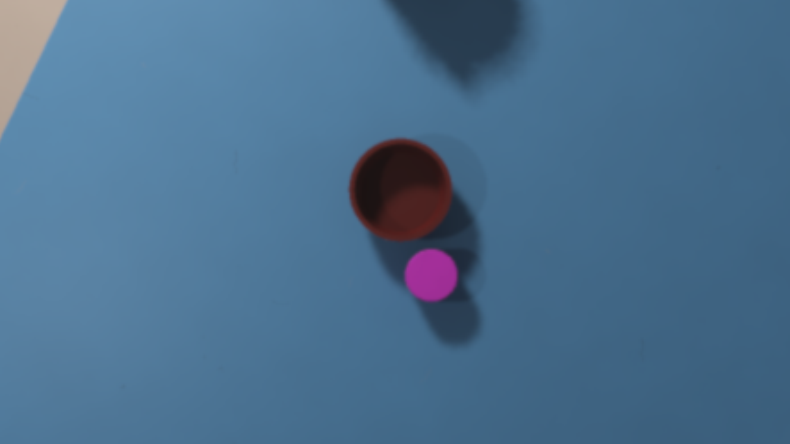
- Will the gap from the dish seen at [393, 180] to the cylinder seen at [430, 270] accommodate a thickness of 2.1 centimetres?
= No.
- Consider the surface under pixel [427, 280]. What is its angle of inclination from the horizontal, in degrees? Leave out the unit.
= 0
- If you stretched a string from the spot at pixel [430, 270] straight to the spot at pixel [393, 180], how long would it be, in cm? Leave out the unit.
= 7.3
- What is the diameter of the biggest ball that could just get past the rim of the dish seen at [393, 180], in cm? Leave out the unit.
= 6.5
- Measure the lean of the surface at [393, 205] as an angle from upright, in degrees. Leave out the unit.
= 90
